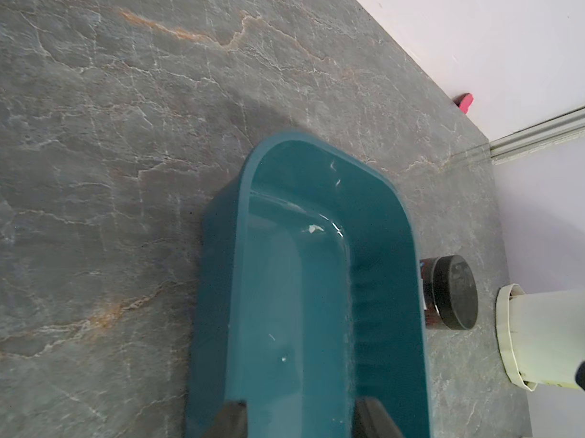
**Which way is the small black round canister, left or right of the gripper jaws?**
Right

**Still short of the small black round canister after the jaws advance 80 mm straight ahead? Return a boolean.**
True

